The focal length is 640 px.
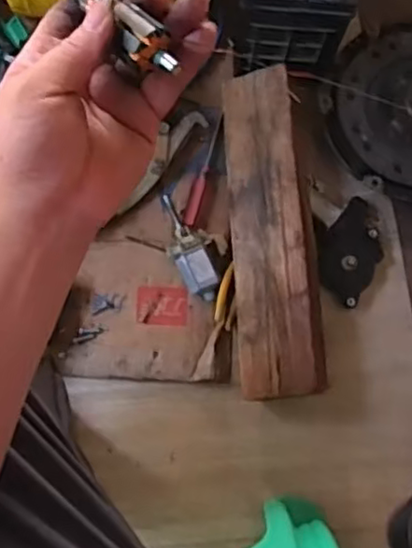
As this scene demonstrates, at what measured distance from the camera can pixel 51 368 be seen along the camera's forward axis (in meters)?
0.64

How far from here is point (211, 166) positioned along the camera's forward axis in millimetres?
831

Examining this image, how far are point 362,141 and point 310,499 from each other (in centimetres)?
43.4

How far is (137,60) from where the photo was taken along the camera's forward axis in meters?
0.31

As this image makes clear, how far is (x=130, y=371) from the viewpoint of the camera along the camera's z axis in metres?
0.79

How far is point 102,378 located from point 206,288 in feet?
0.54

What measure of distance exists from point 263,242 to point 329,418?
22.3 cm

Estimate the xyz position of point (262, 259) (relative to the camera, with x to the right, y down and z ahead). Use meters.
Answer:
(0.065, -0.018, 0.760)

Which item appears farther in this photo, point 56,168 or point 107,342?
point 107,342

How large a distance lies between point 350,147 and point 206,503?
0.46m

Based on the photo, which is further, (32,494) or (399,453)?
(399,453)

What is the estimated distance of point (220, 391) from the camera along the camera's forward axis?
2.609ft

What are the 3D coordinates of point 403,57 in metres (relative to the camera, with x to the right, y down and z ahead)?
(0.260, -0.286, 0.833)

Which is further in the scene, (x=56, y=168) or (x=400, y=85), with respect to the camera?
(x=400, y=85)

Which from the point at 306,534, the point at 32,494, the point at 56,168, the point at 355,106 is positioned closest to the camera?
the point at 56,168

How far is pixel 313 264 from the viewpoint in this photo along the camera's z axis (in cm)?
76.8

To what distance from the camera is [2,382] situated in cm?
32.3

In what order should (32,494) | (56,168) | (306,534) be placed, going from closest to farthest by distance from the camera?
1. (56,168)
2. (32,494)
3. (306,534)

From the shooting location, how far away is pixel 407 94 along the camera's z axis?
82.3cm

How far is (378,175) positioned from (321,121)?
0.330 feet

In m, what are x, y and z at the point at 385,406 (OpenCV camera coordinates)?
(0.211, 0.154, 0.790)

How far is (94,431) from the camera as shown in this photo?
30.82 inches

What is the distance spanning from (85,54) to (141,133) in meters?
0.05
